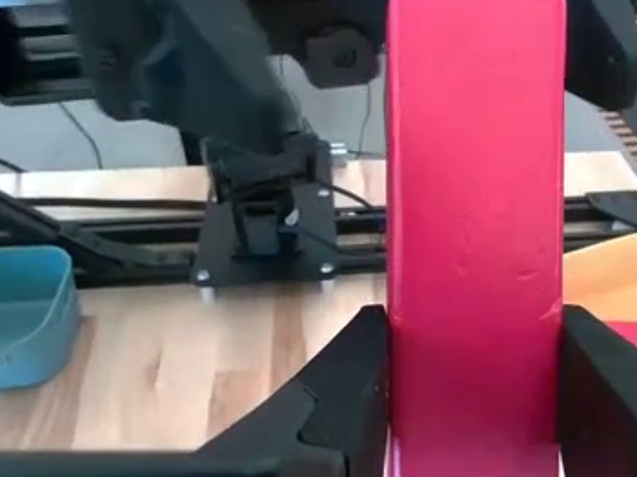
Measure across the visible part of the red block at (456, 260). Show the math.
Physical span ≈ 2.8 cm
Edge pixels: (388, 260), (561, 262)
Apparent span = √((561 - 388)² + (262 - 260)²) = 173 px
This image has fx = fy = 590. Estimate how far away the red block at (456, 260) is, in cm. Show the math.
Distance = focal length × physical span / apparent span = 590 × 2.8 / 173 = 9.5 cm
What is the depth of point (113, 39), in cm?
13.0
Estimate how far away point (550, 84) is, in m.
0.094
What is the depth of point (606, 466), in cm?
7.3
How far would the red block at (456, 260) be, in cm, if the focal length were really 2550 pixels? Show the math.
Distance = focal length × physical span / apparent span = 2550 × 2.8 / 173 = 41.3 cm
